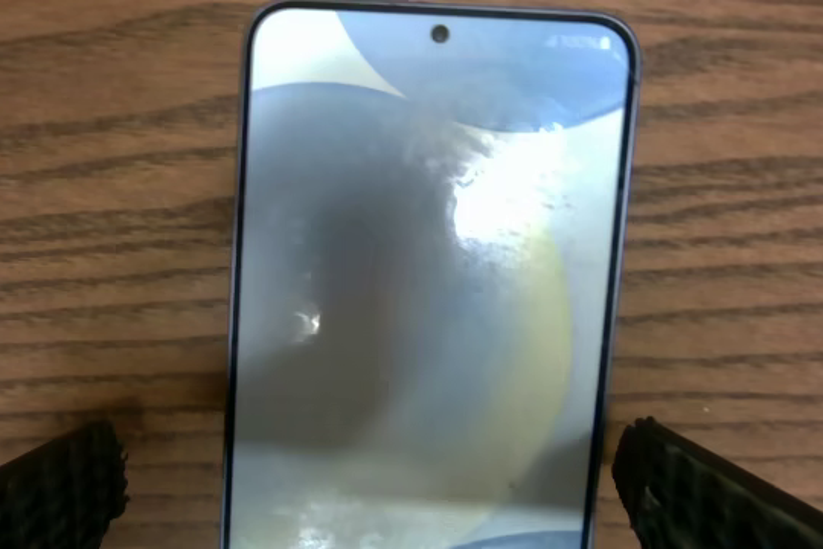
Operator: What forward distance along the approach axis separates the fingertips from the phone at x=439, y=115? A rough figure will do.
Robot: 0.03 m
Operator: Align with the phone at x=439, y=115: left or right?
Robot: Right
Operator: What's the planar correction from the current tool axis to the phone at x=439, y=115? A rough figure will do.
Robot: Right 0.02 m, then up 0.06 m
